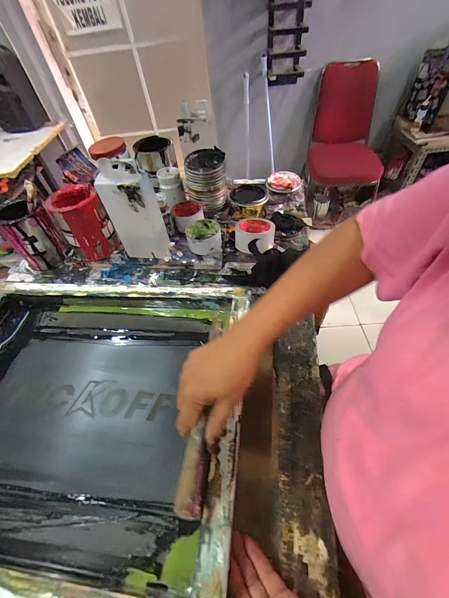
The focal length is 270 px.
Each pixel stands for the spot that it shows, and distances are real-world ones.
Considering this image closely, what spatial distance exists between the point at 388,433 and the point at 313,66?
82.56 inches

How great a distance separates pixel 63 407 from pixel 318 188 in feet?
6.365

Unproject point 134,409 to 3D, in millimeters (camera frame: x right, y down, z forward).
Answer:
(-148, 182, 441)

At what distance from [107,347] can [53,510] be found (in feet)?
0.808

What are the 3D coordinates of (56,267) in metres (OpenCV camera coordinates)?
(-0.433, -0.082, 0.692)

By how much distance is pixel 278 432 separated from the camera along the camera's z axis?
0.414 m

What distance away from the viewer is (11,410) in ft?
1.516

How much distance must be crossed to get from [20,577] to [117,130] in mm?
2425

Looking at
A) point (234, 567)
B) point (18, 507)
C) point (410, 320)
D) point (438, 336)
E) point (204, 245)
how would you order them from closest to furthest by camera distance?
point (438, 336) < point (410, 320) < point (234, 567) < point (18, 507) < point (204, 245)

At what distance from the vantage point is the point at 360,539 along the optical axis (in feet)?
0.844

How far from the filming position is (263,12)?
4.627ft

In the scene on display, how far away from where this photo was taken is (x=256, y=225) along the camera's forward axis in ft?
2.208

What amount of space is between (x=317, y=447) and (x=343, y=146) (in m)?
2.171

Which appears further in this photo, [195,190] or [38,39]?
[38,39]

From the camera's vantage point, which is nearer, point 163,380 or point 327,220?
point 163,380

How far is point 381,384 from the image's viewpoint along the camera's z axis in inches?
10.08

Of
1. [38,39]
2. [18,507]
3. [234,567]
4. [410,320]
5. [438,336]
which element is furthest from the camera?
[38,39]

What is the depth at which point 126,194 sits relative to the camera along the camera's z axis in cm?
52.2

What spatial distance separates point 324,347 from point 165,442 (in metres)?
1.300

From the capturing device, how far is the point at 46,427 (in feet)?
1.440

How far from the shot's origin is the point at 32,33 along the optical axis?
4.786ft

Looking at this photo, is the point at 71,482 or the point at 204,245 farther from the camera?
the point at 204,245

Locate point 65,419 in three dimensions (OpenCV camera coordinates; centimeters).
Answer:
(-26.2, 20.0, 44.3)
